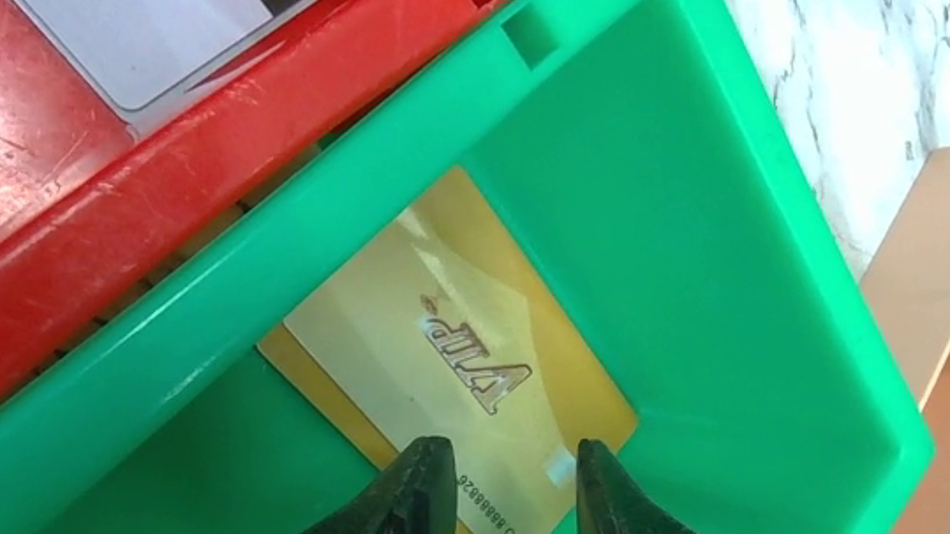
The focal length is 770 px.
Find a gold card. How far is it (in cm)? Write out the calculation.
Pixel: (429, 344)
Endpoints: (380, 466), (550, 296)
Apparent span = √((550 - 380)² + (466 - 296)²) = 240 px
Actual span ≈ 5.8 cm
Depth = focal length × actual span / apparent span = 770 × 5.8 / 240 = 18.6 cm
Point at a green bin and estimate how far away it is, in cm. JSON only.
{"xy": [159, 462], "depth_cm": 14.7}
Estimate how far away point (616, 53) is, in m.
0.123
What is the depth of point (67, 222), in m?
0.072
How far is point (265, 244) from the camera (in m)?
0.081
